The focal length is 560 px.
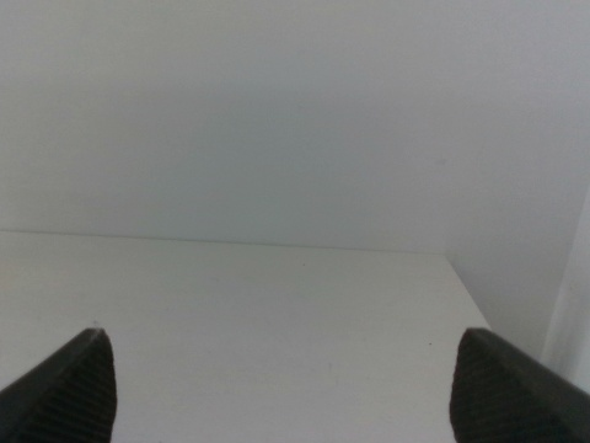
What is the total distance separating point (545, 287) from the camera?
0.696 meters

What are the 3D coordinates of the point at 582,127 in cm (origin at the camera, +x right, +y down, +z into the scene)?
(30.7, -10.1, 62.3)

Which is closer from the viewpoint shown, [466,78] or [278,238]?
[466,78]

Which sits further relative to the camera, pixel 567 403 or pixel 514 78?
pixel 514 78

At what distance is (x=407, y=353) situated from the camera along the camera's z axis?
1.554 feet

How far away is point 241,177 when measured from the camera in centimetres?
64.6

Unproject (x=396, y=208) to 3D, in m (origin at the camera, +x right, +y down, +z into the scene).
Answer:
(0.118, -0.015, 0.659)

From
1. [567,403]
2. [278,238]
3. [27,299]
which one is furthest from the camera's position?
[278,238]

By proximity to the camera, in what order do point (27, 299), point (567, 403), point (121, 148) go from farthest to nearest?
point (121, 148), point (27, 299), point (567, 403)

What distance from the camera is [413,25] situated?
585 millimetres

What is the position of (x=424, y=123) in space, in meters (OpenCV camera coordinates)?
(0.141, -0.107, 0.622)

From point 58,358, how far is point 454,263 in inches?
24.95

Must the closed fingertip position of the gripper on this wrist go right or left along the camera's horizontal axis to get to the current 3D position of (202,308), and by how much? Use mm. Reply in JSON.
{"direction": "left", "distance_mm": 85}

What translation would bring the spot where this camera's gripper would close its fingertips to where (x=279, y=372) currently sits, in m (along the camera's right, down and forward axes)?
(-0.010, 0.086, 0.314)

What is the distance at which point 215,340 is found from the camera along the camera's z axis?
466 millimetres

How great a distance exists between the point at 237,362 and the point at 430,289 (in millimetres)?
240

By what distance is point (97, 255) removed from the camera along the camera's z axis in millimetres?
608

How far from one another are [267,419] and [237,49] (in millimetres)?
384

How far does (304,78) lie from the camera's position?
0.604m

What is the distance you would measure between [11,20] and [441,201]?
515mm

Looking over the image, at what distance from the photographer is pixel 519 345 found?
72.7cm

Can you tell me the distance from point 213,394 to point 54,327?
161 mm

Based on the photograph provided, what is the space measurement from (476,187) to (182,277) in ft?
1.130

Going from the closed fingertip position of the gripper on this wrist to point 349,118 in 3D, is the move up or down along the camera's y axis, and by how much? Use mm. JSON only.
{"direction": "up", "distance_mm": 145}

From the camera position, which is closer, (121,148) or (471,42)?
(471,42)

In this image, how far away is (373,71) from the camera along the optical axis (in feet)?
1.973

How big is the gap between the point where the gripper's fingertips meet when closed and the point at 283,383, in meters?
0.314
